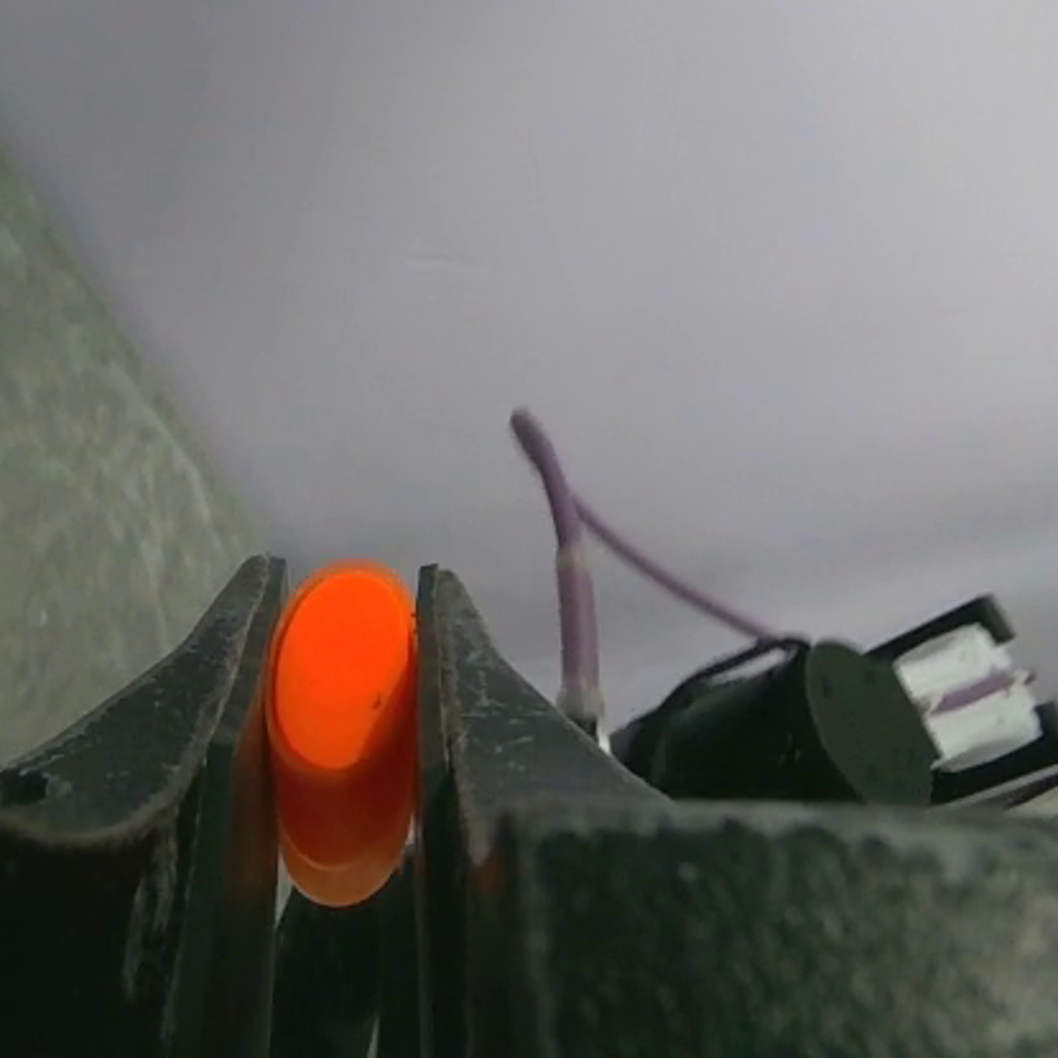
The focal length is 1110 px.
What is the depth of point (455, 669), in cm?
10.1
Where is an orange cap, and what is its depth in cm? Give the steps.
Location: (345, 636)
Edge pixels: (340, 564), (340, 906)
Span in the image = 906 - 564 = 342 px
Actual span ≈ 3.5 cm
Distance = focal length · actual span / span in the image = 1110 · 3.5 / 342 = 11.4 cm
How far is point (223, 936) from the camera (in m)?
0.076
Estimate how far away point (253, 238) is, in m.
0.809
